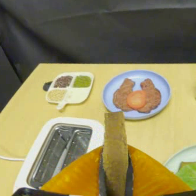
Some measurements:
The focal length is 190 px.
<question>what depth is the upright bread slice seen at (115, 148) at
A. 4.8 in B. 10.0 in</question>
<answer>A.</answer>
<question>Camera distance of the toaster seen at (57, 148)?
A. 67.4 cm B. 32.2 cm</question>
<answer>B.</answer>
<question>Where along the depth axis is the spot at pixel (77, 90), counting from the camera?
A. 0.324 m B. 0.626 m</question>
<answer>B.</answer>
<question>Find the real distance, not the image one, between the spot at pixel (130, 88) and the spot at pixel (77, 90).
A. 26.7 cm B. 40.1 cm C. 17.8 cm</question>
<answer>C.</answer>
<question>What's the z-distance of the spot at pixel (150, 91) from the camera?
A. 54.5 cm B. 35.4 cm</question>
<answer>A.</answer>
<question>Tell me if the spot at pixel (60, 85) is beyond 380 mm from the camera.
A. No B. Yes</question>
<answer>B.</answer>
